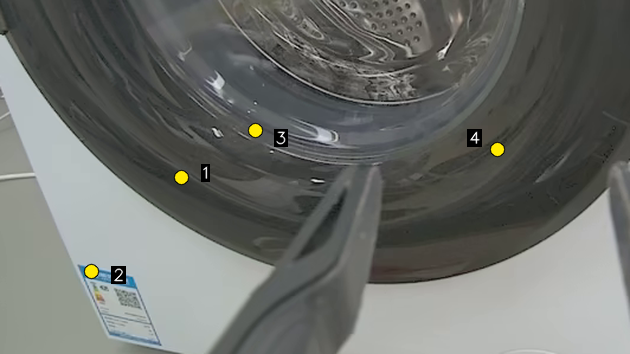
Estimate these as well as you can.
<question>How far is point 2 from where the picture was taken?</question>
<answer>70.8 centimeters.</answer>
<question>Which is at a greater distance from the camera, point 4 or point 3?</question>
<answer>Point 3.</answer>
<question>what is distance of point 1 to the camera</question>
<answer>52.7 centimeters.</answer>
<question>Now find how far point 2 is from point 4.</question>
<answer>48.4 centimeters.</answer>
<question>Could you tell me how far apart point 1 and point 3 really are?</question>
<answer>7.2 centimeters.</answer>
